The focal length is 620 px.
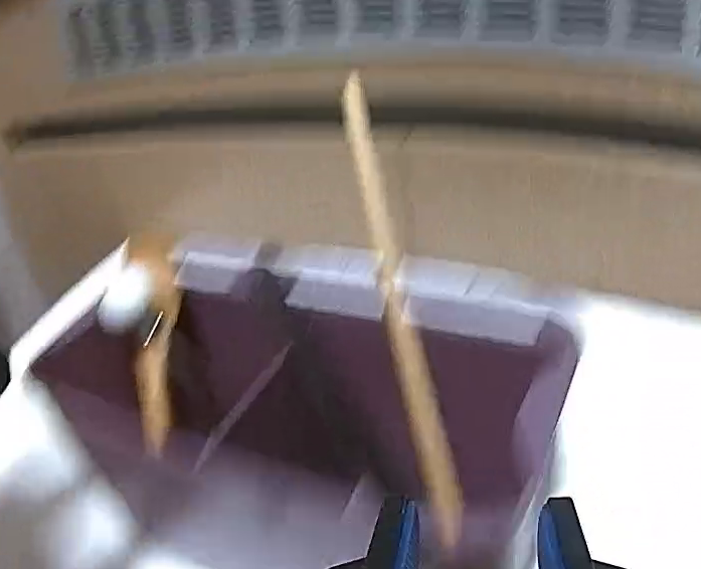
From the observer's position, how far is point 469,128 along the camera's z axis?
0.355 metres

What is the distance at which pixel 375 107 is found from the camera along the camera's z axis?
37.2 centimetres

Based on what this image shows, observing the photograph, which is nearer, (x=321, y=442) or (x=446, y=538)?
(x=446, y=538)

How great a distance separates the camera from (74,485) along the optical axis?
303 mm

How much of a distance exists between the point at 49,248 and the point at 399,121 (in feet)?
1.480

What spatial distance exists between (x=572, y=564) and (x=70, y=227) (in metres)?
0.609

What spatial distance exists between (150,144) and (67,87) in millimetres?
107

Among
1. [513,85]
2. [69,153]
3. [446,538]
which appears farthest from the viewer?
[69,153]

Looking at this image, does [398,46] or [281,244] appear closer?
[398,46]

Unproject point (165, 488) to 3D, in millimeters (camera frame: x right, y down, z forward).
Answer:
(-65, 66, 197)

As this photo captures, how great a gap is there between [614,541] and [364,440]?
0.111 m

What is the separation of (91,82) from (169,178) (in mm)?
111

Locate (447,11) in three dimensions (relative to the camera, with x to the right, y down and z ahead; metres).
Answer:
(0.046, -0.150, 0.312)

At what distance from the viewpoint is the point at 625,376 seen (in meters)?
0.298

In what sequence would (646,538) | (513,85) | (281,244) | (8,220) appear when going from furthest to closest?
(8,220) > (281,244) > (513,85) > (646,538)

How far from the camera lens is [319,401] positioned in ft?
0.753

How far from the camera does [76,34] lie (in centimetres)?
44.7

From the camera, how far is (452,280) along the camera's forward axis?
402mm

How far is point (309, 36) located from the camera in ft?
1.180

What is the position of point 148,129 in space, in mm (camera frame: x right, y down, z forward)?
(-170, -129, 484)

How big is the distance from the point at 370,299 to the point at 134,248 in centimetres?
10.6

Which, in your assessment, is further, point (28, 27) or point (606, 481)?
point (28, 27)

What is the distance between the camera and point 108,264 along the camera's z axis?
50.6 centimetres
